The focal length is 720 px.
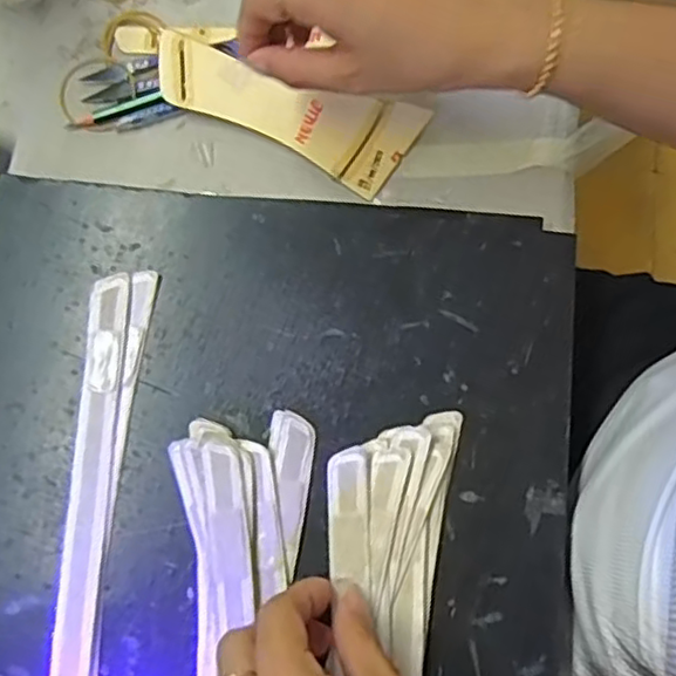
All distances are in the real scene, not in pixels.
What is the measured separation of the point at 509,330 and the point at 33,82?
0.316 metres

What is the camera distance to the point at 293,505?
1.119ft

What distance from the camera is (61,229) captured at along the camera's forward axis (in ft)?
1.204

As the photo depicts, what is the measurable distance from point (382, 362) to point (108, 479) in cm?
14.3

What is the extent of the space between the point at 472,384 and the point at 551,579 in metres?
0.097

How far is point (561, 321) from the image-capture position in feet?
1.185

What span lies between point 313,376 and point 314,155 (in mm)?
141

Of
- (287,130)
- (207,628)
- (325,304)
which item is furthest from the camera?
(287,130)

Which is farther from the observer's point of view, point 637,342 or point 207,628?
point 637,342

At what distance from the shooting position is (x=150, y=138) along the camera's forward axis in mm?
422

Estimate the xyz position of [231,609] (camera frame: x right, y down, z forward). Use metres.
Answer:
(-0.047, 0.118, 0.320)

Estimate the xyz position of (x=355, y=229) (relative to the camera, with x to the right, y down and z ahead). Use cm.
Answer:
(0.9, -5.7, 37.0)

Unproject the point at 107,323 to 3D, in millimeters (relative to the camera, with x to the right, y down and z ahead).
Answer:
(-113, -7, 353)

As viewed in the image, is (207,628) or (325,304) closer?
(207,628)

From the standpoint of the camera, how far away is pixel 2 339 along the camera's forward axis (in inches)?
14.06

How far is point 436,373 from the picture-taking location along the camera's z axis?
0.358m

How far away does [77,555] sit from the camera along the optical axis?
34.2cm

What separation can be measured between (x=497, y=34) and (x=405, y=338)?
0.147 metres

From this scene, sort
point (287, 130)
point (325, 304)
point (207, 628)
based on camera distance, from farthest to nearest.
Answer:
1. point (287, 130)
2. point (325, 304)
3. point (207, 628)

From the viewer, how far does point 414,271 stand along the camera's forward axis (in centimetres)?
36.6

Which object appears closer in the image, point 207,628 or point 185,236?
point 207,628

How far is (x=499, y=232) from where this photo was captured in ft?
1.214

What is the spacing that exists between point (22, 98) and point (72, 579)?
10.89 inches
